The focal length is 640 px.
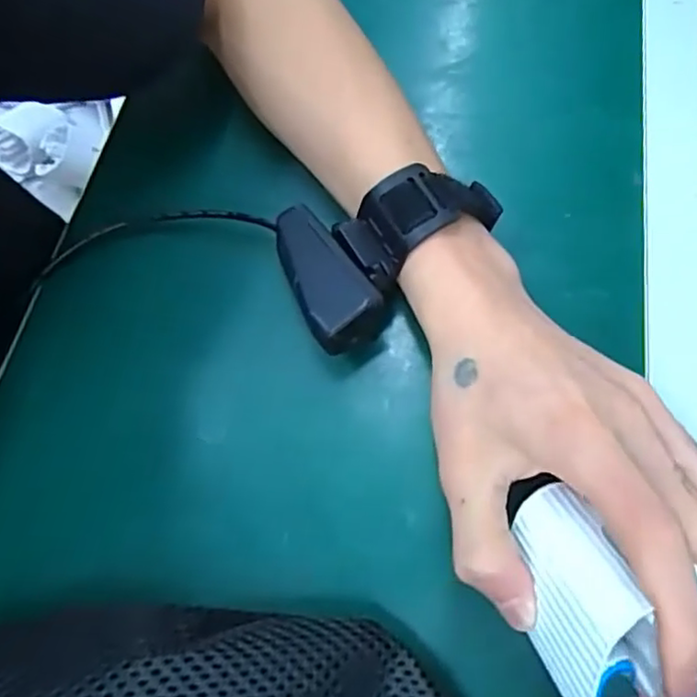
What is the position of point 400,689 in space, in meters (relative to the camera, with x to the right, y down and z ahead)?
(0.024, 0.120, 0.272)

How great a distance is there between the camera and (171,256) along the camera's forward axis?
35.0 centimetres

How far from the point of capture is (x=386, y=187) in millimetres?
289

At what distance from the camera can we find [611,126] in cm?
32.8

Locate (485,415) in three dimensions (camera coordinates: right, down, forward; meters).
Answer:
(0.054, 0.023, 0.253)

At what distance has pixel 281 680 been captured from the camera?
10.98 inches

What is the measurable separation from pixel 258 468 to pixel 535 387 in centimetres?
15.0

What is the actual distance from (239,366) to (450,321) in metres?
0.119

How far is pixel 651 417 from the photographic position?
243mm

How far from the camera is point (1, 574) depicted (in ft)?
1.072

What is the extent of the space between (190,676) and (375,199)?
0.627 feet

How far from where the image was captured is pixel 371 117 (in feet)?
0.990

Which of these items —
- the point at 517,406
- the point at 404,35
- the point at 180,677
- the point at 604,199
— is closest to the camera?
the point at 517,406

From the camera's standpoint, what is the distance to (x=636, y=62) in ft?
1.083

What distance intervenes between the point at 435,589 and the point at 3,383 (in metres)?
0.217

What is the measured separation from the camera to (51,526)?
334 mm

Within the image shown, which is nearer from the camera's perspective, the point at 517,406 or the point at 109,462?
the point at 517,406

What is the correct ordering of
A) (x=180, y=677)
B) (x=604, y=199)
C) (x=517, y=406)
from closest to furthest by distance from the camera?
(x=517, y=406) → (x=180, y=677) → (x=604, y=199)

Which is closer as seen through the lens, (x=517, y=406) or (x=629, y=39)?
(x=517, y=406)

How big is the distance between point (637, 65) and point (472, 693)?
0.325 m

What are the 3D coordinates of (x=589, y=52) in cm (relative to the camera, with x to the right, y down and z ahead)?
(14.5, -17.9, 34.1)

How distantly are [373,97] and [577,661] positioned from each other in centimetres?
24.9
